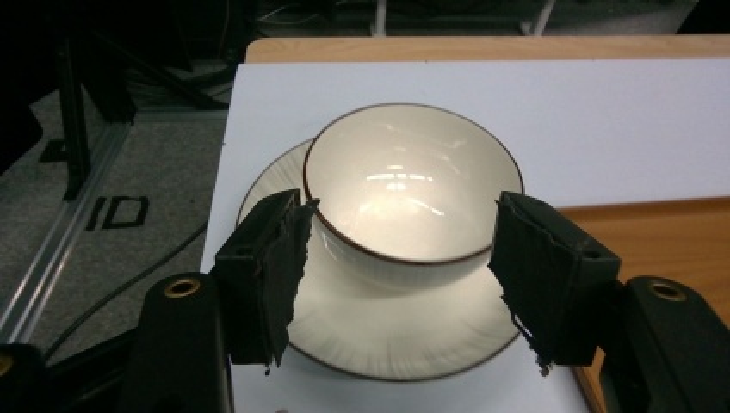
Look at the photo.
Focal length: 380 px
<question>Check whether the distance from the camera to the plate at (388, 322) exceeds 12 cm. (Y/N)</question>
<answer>Y</answer>
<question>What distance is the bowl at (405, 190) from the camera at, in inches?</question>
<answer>10 in</answer>
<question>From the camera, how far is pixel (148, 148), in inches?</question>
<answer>46 in</answer>
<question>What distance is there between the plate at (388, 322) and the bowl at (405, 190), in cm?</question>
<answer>10 cm</answer>
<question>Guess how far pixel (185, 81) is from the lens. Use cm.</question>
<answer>123 cm</answer>
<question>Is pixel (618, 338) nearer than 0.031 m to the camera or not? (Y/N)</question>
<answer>N</answer>
